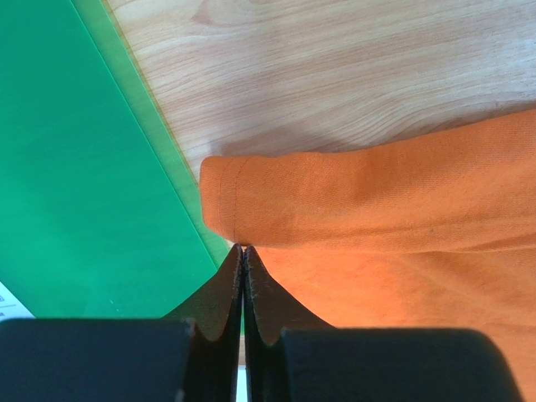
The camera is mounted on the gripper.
If this photo were flipped top-to-bottom, on which side of centre would the orange cloth at (427,230) be: left or right? Right
Turning the photo upside down by spinning it 180 degrees, on which side would the orange cloth at (427,230) appear, right or left? Left
